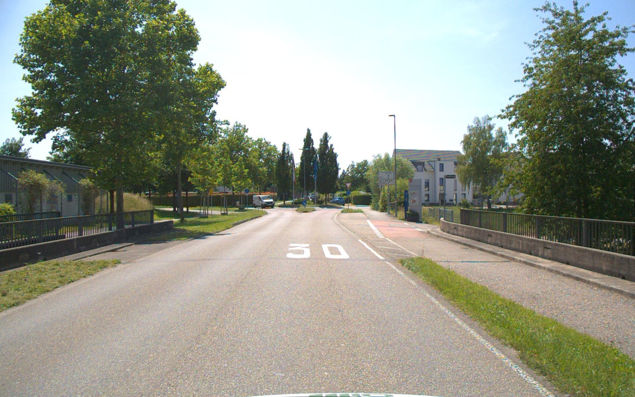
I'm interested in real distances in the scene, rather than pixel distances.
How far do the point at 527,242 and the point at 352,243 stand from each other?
568 cm

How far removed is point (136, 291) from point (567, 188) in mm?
16426

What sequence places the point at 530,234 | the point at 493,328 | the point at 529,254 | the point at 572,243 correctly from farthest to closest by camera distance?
the point at 530,234
the point at 529,254
the point at 572,243
the point at 493,328

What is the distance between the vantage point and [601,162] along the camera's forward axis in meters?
18.8

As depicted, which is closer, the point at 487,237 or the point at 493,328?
the point at 493,328

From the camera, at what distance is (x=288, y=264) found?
11859 millimetres

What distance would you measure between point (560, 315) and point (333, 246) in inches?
367

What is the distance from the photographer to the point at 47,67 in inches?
1012

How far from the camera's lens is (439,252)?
14.9 meters

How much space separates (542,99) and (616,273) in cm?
1174

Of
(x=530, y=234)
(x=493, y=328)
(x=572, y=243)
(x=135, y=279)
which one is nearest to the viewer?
(x=493, y=328)

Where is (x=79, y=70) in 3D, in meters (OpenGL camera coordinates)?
(-10.85, 5.30, -23.87)

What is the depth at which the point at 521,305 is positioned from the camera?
753 cm

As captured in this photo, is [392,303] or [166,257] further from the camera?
[166,257]

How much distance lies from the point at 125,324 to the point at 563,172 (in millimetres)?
17414

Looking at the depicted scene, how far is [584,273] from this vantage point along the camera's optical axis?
10.1 metres

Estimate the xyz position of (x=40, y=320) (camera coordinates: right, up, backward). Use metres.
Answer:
(-3.77, -1.59, -7.13)

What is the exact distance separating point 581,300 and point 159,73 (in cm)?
2176

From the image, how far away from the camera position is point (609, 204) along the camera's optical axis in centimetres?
1955

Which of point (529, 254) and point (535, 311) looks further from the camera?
point (529, 254)

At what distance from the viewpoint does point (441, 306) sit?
7454 millimetres

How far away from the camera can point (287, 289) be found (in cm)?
866

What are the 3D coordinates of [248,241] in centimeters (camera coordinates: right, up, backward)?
(-256, -152, -1857)
